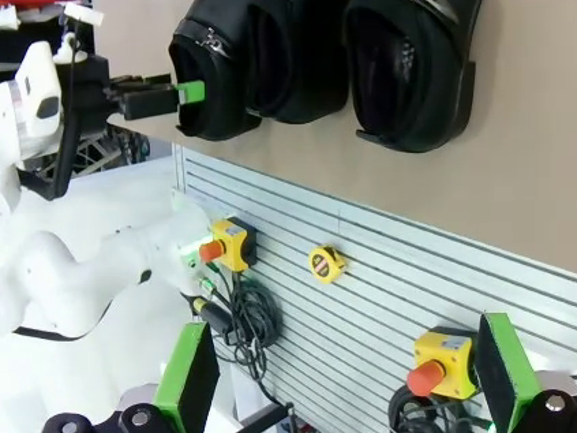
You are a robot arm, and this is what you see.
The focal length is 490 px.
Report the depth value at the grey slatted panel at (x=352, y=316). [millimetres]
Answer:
From the viewpoint of this photo, the grey slatted panel at (x=352, y=316) is 807 millimetres away.
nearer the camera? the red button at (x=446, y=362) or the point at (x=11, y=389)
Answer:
The nearer to the camera, of the red button at (x=446, y=362) and the point at (x=11, y=389), is the red button at (x=446, y=362).
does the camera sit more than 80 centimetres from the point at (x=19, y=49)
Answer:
Yep.
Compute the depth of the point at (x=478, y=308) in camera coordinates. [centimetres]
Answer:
The camera sees the point at (x=478, y=308) at a depth of 60.9 centimetres.
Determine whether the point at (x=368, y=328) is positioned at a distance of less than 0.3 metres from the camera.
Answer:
Nope.
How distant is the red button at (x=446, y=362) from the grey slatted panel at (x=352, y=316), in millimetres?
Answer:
A string stretched from the grey slatted panel at (x=352, y=316) to the red button at (x=446, y=362) would measure 231 millimetres.
